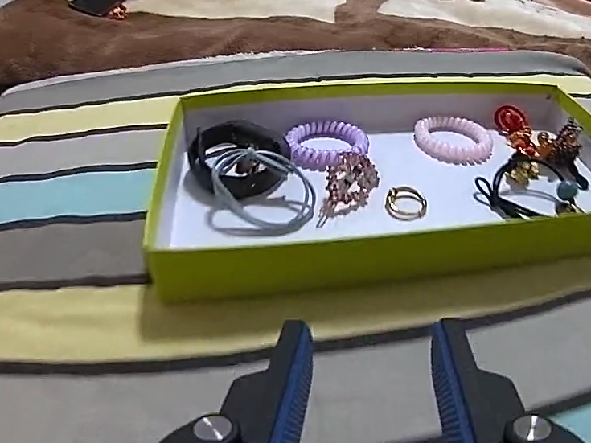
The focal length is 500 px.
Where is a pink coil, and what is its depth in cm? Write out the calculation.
Location: (453, 138)
Opposite edges: (413, 135), (493, 144)
Span in pixels = √((493 − 413)² + (144 − 135)²) = 81 px
True span ≈ 5.4 cm
Depth = focal length × true span / span in pixels = 500 × 5.4 / 81 = 33.3 cm
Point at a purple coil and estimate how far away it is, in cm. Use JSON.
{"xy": [326, 142], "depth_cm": 32.5}
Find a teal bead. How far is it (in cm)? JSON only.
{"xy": [567, 191], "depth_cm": 28.5}
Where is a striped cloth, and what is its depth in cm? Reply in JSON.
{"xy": [55, 265], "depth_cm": 21.9}
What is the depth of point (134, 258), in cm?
23.0
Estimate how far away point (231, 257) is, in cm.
19.9
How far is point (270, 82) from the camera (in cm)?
39.0
